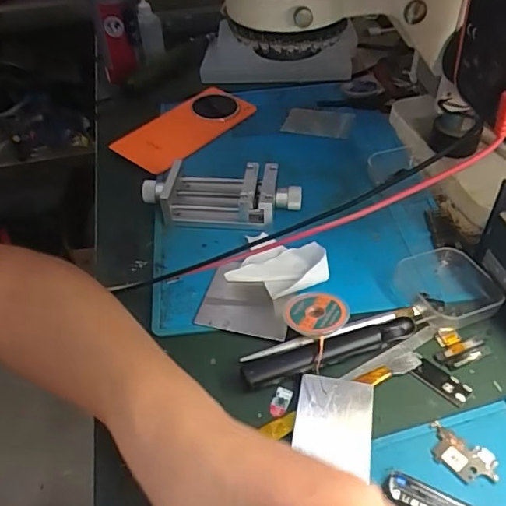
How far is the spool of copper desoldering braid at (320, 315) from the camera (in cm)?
35.0
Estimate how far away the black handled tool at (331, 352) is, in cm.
33.2
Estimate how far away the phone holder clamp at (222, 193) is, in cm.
43.9
